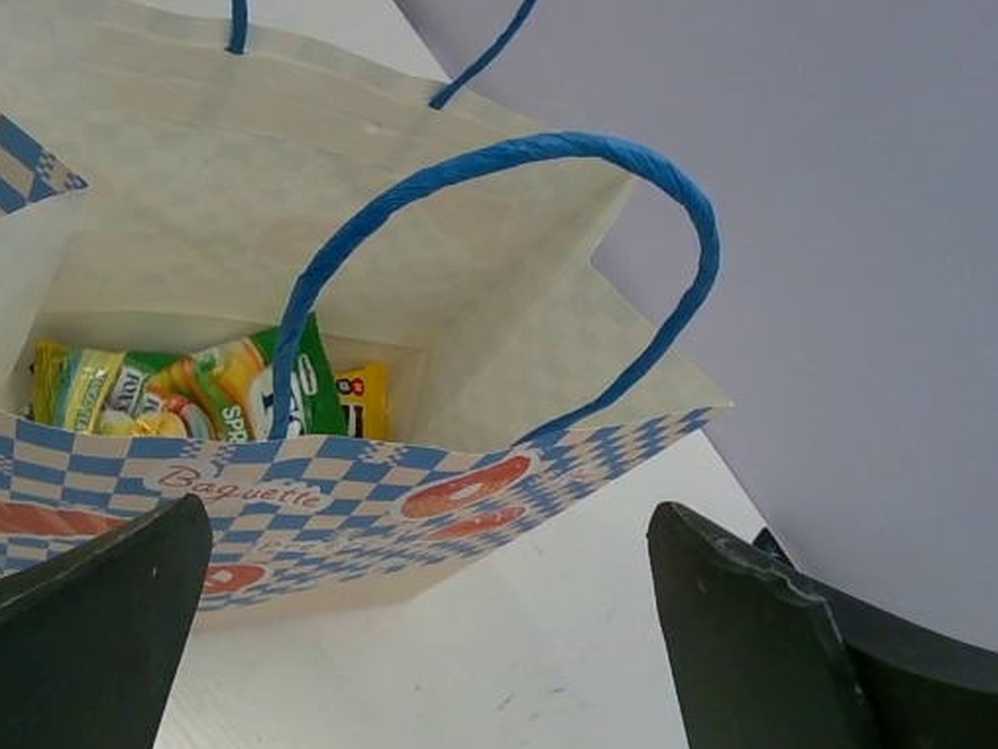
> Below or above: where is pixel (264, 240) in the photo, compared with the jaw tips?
above
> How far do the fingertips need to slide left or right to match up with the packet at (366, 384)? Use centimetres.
5.6 to the left
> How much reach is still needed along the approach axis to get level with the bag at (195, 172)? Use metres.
0.183
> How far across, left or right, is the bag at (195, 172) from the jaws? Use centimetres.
9.7 to the left
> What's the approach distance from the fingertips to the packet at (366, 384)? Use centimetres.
25.7
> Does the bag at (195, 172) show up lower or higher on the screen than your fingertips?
higher
